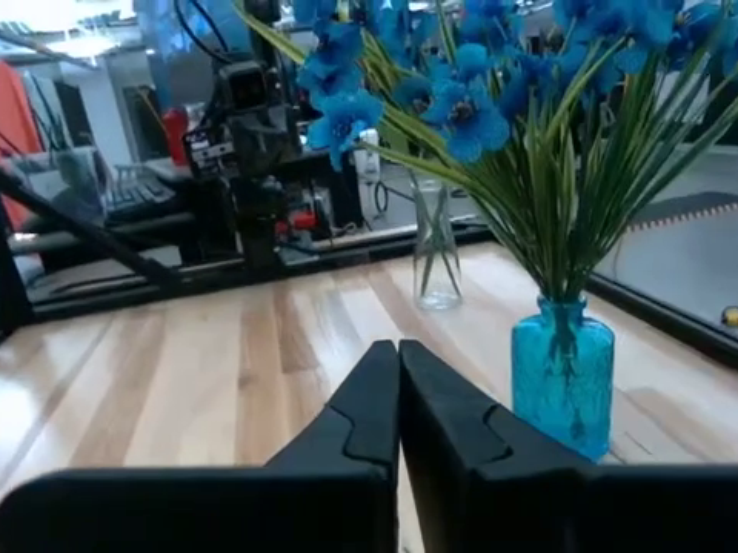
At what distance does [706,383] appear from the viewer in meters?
0.40

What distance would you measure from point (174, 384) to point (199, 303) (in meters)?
0.23

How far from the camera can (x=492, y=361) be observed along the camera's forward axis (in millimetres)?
463

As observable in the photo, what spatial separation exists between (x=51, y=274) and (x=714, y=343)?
0.95 meters

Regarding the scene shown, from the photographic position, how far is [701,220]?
3.61 m

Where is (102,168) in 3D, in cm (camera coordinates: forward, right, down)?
(123.5, -68.0, -27.6)

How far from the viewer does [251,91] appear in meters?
0.57

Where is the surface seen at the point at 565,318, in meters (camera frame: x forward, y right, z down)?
(0.311, 0.120, 0.026)

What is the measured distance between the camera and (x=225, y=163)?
0.56 meters

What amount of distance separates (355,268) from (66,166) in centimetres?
83.2

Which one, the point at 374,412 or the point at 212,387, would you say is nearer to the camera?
the point at 374,412

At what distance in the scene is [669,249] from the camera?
10.315 feet

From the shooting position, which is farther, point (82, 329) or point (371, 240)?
point (371, 240)

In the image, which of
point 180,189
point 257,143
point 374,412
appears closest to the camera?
point 374,412

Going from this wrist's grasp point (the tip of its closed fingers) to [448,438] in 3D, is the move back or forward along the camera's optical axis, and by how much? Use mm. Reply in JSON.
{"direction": "back", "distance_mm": 42}

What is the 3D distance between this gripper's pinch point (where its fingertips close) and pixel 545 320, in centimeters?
23.4

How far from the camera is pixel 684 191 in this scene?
437.5 cm

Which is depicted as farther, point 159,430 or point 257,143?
point 257,143

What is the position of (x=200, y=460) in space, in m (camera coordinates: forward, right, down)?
(0.375, -0.129, 0.140)

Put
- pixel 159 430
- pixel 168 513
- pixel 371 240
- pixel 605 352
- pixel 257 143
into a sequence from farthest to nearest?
pixel 371 240 → pixel 257 143 → pixel 159 430 → pixel 605 352 → pixel 168 513

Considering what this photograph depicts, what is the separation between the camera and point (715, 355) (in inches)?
16.78

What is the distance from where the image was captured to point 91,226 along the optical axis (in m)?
0.69

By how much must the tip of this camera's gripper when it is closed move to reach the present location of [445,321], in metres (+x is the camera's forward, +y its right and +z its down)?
(0.441, 0.077, 0.031)

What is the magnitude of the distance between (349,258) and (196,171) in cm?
29.9

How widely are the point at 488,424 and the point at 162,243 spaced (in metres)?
1.08

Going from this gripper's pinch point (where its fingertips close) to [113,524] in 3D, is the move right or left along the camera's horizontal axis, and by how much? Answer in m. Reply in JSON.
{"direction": "left", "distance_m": 0.025}

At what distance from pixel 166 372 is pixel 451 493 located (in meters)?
0.50
